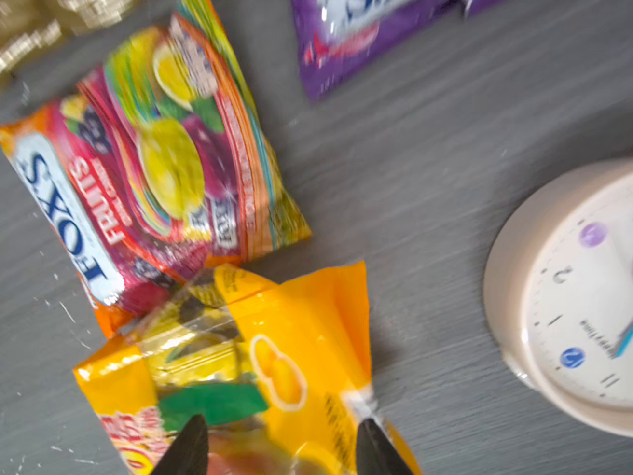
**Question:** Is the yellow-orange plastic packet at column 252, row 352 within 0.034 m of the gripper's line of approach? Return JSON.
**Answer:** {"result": true}

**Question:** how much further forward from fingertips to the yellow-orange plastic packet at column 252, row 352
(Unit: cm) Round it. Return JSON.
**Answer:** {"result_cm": 3}

